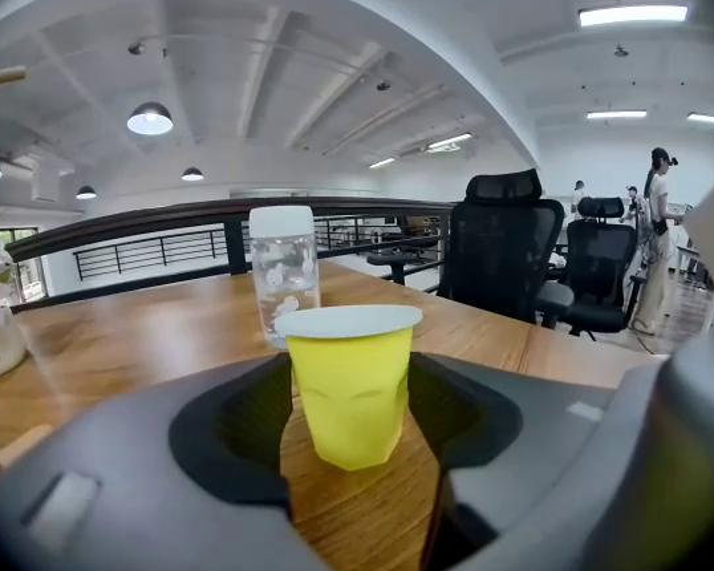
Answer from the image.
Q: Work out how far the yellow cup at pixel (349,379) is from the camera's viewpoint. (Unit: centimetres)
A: Approximately 7.8 centimetres
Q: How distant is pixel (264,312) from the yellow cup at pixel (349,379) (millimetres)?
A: Approximately 153 millimetres
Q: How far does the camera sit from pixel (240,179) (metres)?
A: Approximately 5.056 metres
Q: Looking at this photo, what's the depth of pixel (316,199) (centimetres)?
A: Approximately 75.2 centimetres
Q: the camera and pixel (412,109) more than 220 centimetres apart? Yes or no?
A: Yes
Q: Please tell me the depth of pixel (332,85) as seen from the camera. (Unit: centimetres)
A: Approximately 277.2 centimetres
